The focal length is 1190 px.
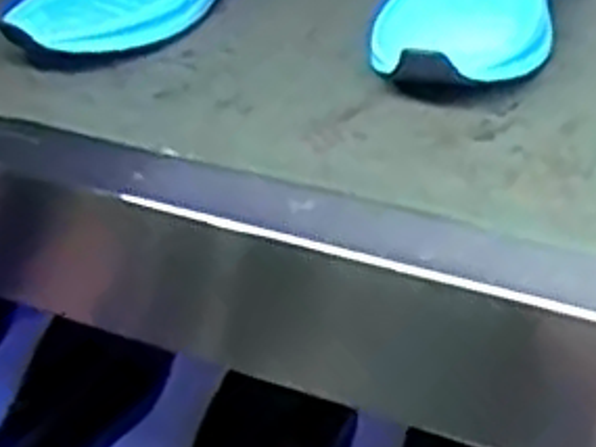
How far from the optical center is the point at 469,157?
1.880ft

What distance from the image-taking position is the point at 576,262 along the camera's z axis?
0.499 m

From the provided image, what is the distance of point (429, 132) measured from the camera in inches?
23.40

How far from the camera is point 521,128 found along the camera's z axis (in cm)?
59.0

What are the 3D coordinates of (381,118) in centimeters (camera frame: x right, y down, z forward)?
(4.4, -5.5, 61.6)

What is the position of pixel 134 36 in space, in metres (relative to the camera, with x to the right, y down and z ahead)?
(-0.097, -0.112, 0.721)

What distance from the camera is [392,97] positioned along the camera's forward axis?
2.034 feet

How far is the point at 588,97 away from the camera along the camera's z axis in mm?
603

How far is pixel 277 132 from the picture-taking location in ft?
2.038

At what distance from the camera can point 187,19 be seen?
0.735 m

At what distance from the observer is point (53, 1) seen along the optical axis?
0.724 m
